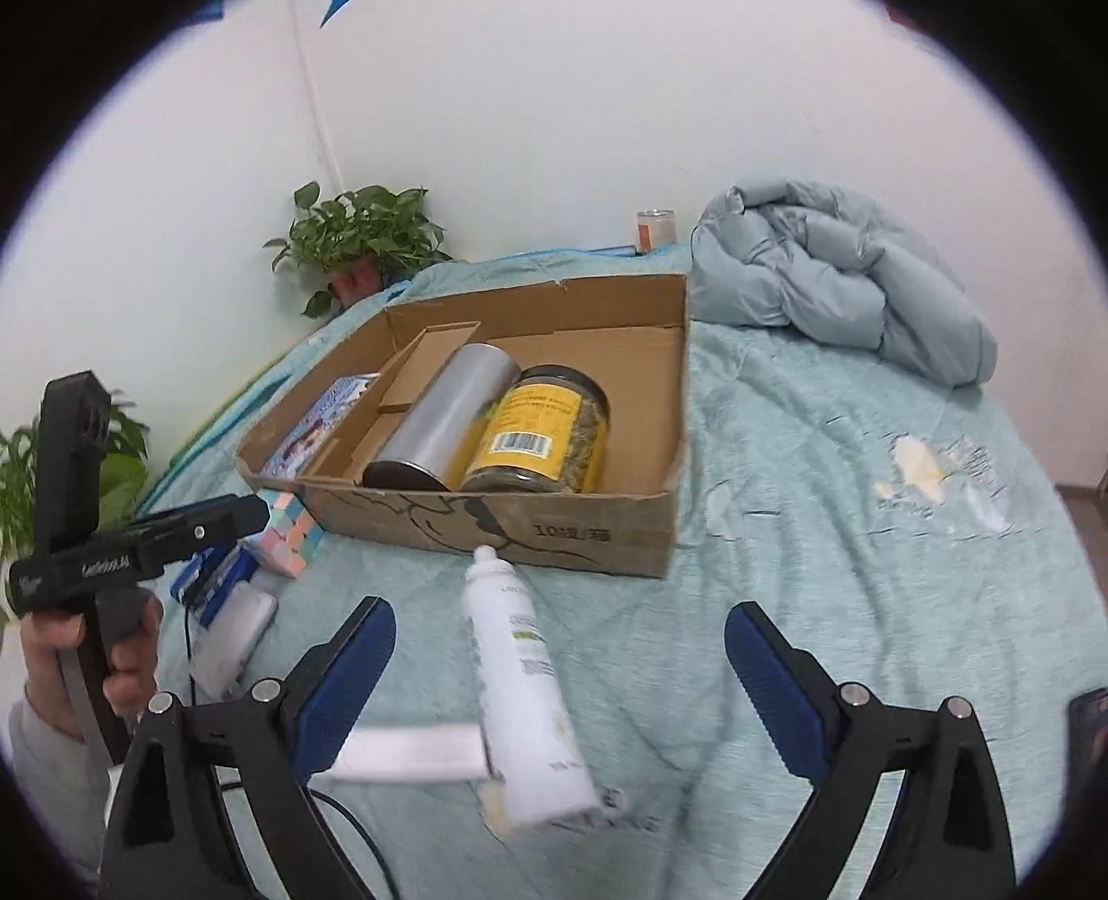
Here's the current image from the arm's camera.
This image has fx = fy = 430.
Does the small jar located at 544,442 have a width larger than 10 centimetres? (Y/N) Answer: N
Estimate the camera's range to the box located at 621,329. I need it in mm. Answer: Approximately 460 millimetres
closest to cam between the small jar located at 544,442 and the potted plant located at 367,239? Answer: The small jar
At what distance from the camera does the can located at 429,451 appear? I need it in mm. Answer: Approximately 260 millimetres
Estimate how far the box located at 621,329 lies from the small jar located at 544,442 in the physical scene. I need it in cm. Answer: Approximately 28.1 centimetres
